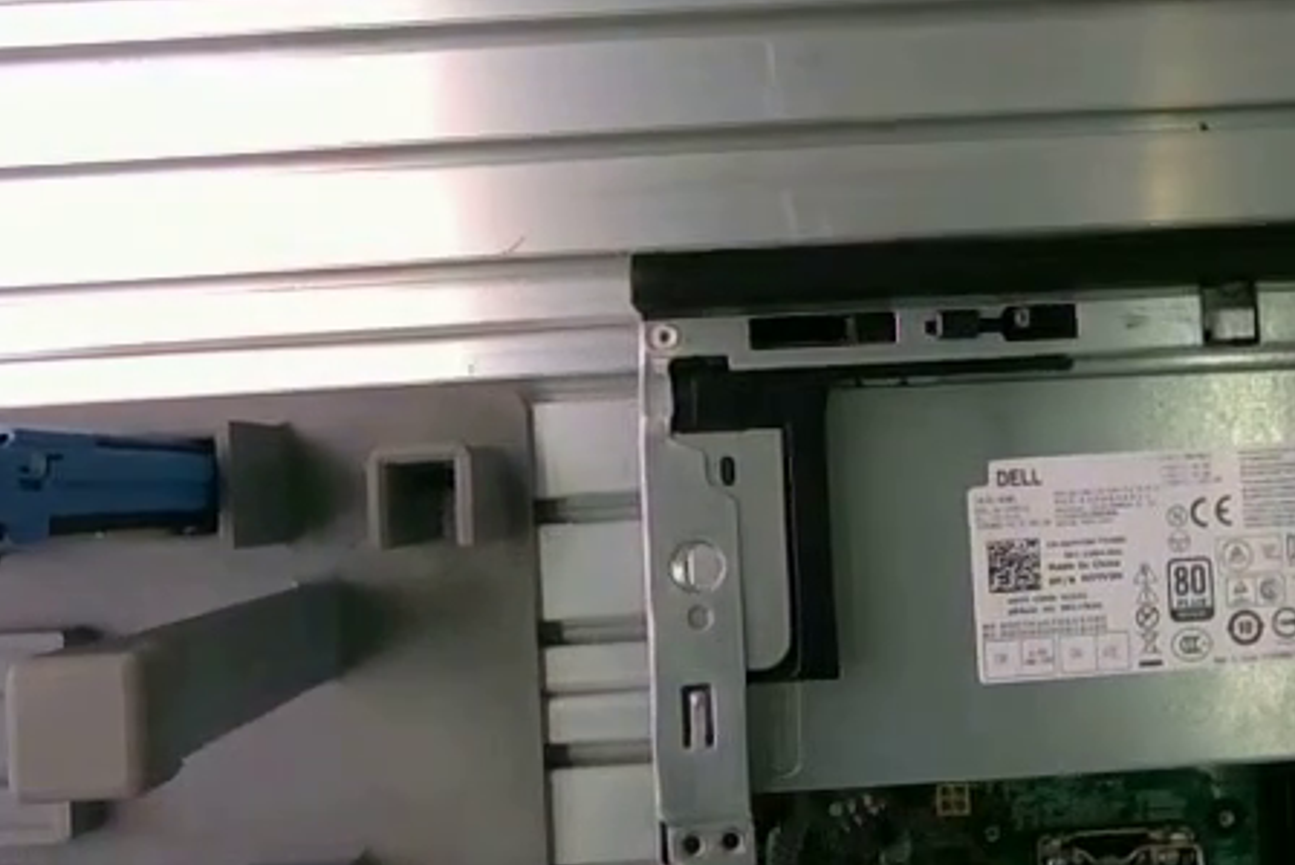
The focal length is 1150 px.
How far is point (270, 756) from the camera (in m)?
0.363
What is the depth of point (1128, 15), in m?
0.382
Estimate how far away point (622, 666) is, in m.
0.372
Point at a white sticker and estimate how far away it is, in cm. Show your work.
Pixel: (1183, 556)
Endpoints: (1163, 453), (1176, 670)
Size in pixels = √((1176 − 1163)² + (670 − 453)²) = 217 px
Actual size ≈ 4.2 cm
Depth = focal length × actual size / size in pixels = 1150 × 4.2 / 217 = 22.3 cm
